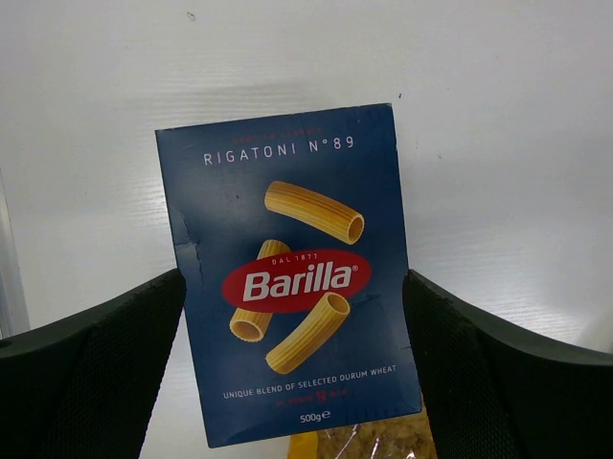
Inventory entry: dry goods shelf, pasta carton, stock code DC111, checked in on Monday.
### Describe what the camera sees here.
A dark blue Barilla rigatoni box lies on a pale surface between two black gripper fingers. Part of a see-through bag with yellow-brown contents pokes out below it.

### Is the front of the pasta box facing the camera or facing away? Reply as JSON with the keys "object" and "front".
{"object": "pasta box", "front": "facing the camera"}

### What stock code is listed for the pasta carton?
The stock code listed for the pasta carton is DC111.

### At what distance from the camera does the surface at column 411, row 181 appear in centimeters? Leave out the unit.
30.1

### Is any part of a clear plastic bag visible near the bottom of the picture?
Yes, part of a clear bag with brownish-yellow contents shows at the bottom edge.

